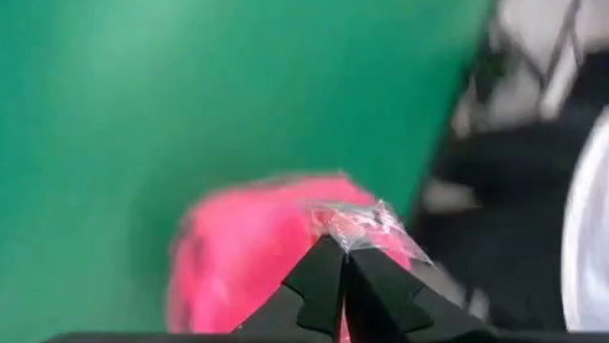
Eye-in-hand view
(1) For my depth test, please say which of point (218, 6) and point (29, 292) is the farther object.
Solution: Measured from the camera, the farther of point (218, 6) and point (29, 292) is point (218, 6).
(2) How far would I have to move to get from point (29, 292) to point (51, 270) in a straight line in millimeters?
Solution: Measured point to point, point (29, 292) and point (51, 270) are 18 millimetres apart.
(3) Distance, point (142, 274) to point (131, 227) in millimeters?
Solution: The vector from point (142, 274) to point (131, 227) has a length of 37 millimetres.
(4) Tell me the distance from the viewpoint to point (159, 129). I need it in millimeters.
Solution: Looking through the camera, point (159, 129) is about 285 millimetres away.
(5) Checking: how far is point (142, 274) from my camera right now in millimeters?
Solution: Point (142, 274) sits 291 millimetres from the camera.
